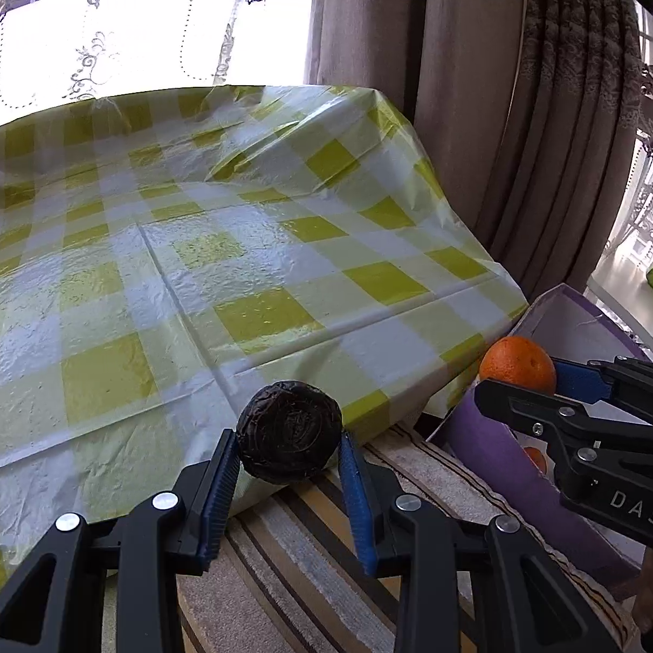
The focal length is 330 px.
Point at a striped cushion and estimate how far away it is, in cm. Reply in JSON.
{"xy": [289, 582], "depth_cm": 11.5}
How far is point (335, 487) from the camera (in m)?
0.158
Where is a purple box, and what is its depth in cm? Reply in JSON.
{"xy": [495, 447], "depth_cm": 17.5}
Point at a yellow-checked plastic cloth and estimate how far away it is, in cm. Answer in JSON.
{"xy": [139, 301], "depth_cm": 22.2}
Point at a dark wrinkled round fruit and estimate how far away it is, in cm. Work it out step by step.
Pixel: (288, 428)
Endpoints: (270, 482), (307, 383)
Apparent span = sqrt((307 - 270)^2 + (482 - 383)^2) = 106 px
True span ≈ 3.8 cm
Distance from the camera = focal length * true span / apparent span = 330 * 3.8 / 106 = 11.8 cm
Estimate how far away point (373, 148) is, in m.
0.368
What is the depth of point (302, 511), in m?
0.145
